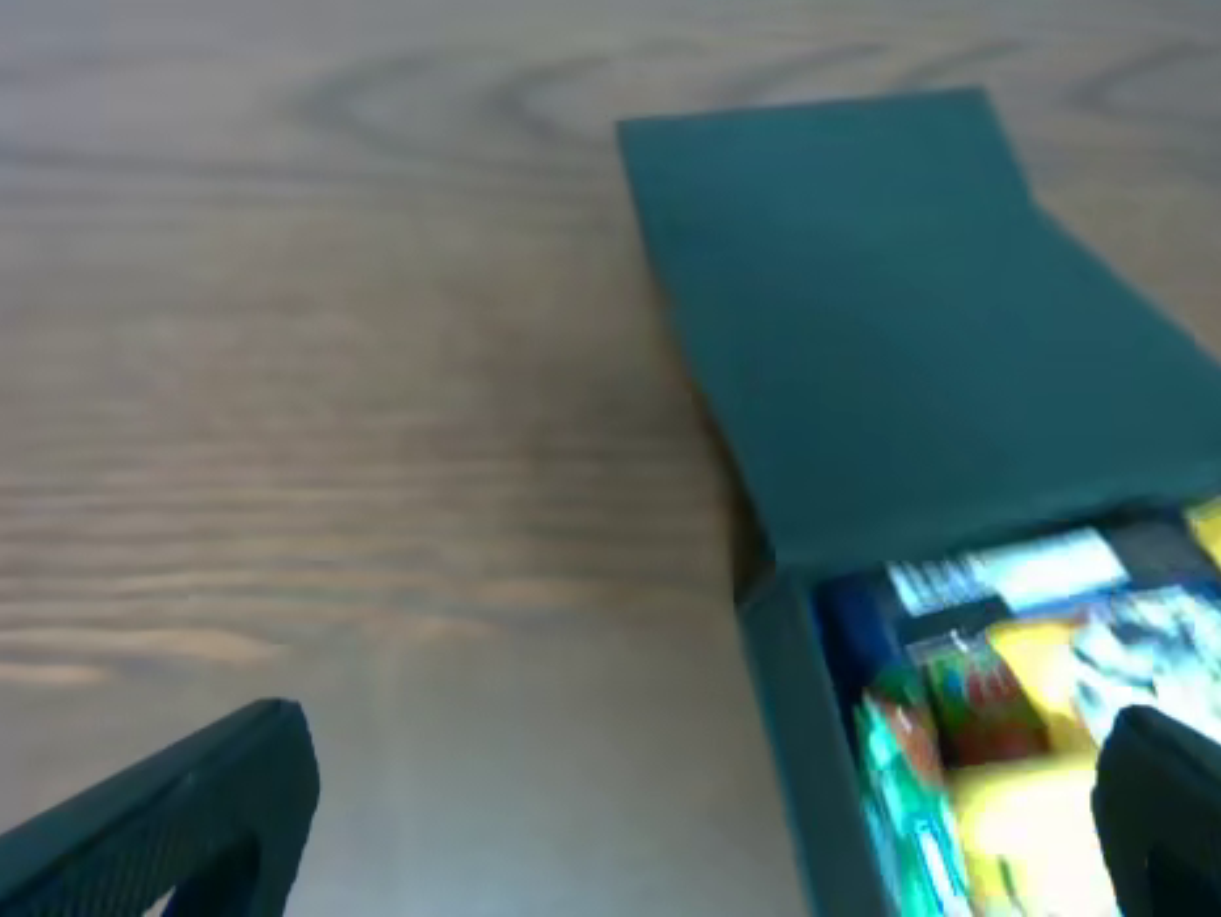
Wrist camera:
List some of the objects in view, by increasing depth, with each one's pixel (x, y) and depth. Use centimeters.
yellow snack packet: [1028, 839]; 24.0 cm
green snack packet: [907, 808]; 24.3 cm

